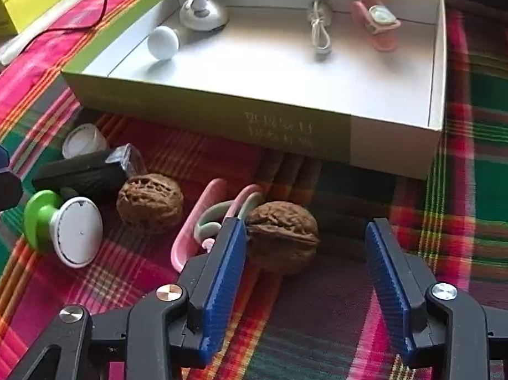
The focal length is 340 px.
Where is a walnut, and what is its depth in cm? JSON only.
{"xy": [282, 230], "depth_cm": 12.0}
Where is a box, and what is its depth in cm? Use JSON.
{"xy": [251, 81], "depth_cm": 21.2}
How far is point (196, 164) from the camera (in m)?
0.17
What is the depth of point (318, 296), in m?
0.12
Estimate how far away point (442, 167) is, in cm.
15.6
